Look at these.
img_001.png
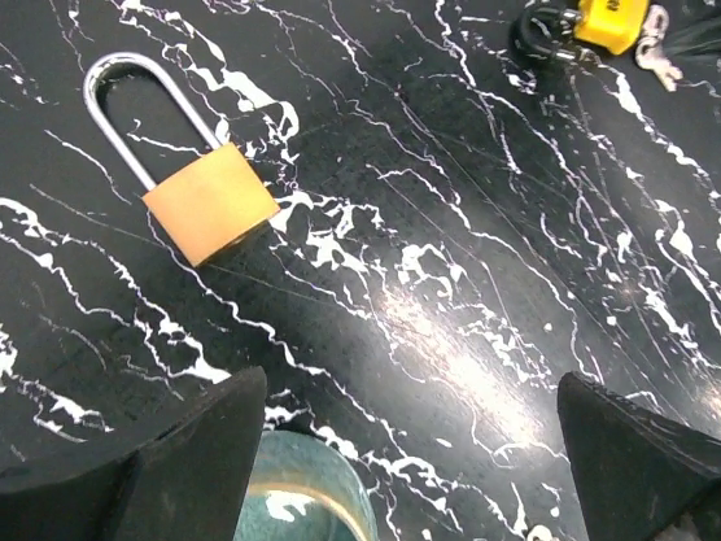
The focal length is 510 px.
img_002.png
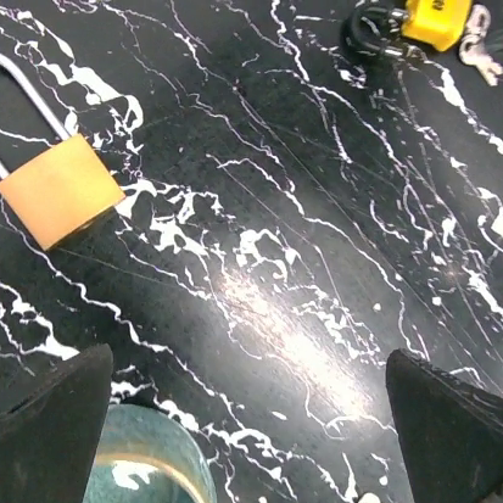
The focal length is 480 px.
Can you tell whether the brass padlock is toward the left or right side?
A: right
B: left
B
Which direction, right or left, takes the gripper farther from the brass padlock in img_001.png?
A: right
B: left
A
